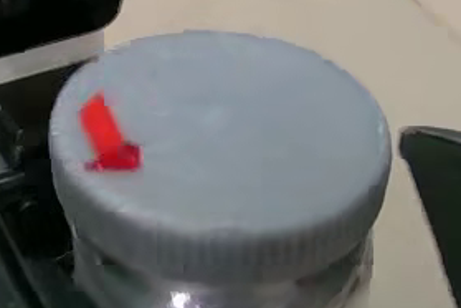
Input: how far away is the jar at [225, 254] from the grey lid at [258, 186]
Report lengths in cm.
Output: Around 1.0 cm.
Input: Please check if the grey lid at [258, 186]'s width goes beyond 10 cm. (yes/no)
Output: no
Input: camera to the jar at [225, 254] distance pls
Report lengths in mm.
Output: 76 mm.
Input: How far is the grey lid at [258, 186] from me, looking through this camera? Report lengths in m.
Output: I'd say 0.082 m.
